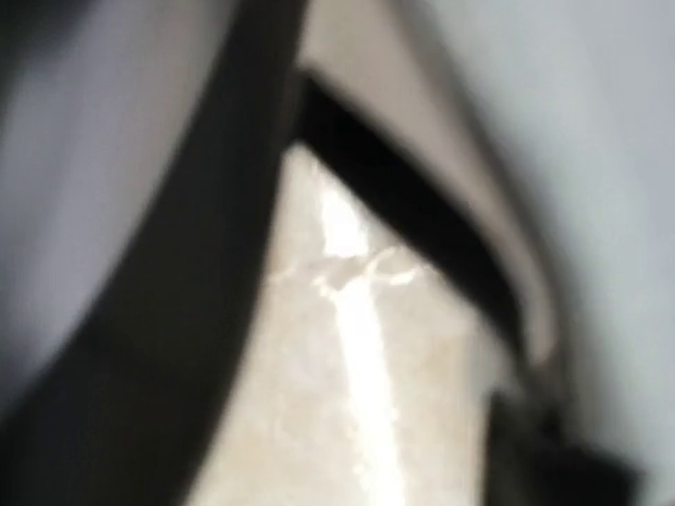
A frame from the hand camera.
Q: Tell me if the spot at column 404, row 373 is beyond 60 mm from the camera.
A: yes
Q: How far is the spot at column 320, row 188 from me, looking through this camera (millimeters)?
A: Around 160 mm.
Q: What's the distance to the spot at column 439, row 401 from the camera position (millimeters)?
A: Somewhere near 149 mm.
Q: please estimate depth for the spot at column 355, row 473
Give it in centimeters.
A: About 15.6 cm from the camera.
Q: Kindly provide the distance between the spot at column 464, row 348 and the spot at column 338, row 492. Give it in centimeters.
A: I get 4.4 cm.
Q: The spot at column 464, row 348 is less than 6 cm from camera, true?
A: no
